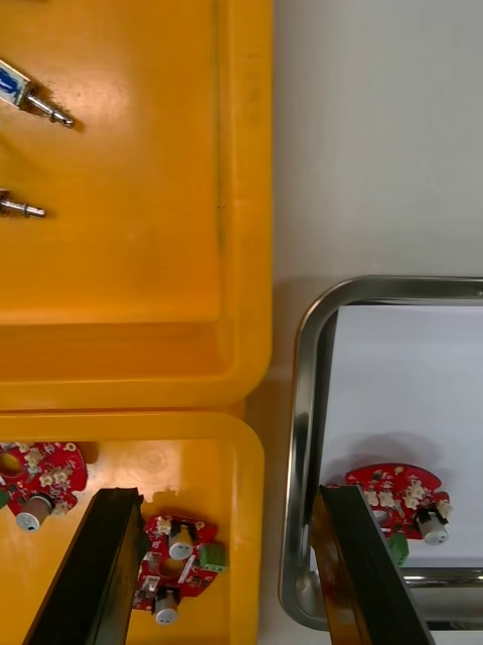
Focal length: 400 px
Distance of the tray located at 302,404 from the lens (m)? Digits only.
Answer:
0.23
Give me the depth of the spot at 389,318. [m] Digits only.
Answer:
0.24
Distance of the spot at 354,209 relative to the tray located at 302,404 (m)? Digits only.
Answer:
0.11
Distance, the spot at 24,290 to the spot at 389,318 (m)? Digits only.
Answer:
0.22
Tell me the distance between the camera and the spot at 103,465. [m] Digits only.
Answer:
0.26
